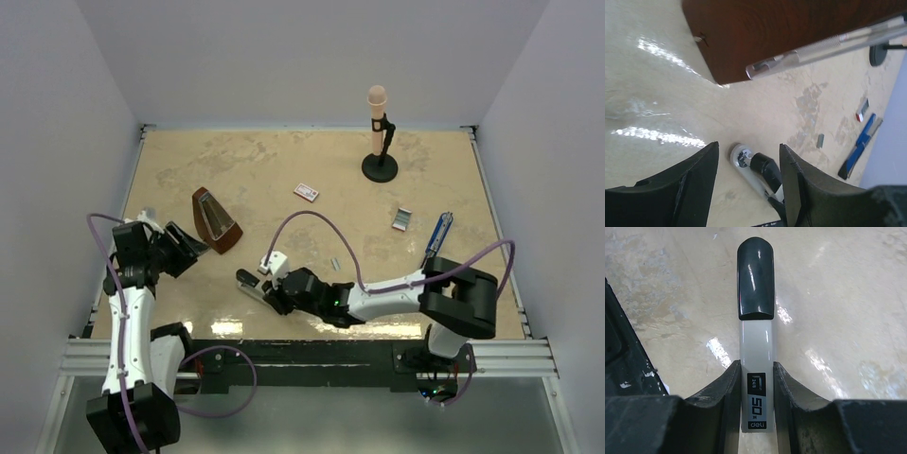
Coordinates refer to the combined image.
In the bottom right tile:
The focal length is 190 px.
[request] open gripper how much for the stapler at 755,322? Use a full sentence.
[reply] The stapler at 755,322 is roughly 2.3 centimetres across.
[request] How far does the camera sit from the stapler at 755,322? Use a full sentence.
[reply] The distance from the camera to the stapler at 755,322 is 12.8 centimetres.
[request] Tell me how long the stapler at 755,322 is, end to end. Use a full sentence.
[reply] The estimated length of the stapler at 755,322 is 13.6 centimetres.
